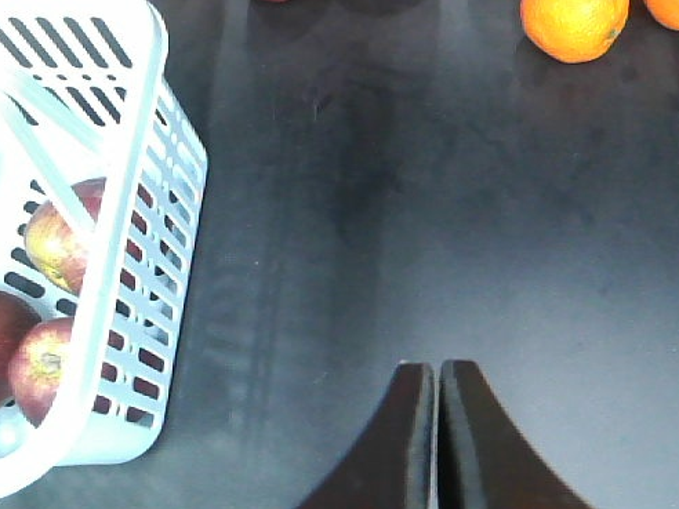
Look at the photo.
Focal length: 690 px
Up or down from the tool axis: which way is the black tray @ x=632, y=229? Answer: Down.
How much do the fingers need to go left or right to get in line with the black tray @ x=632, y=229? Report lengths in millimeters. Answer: Right 135 millimeters.
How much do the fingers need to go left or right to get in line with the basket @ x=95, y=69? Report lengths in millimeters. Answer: Left 202 millimeters.
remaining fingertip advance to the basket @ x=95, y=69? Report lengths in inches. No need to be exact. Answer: 13 inches.
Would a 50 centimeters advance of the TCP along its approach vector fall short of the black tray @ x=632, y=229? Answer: No.
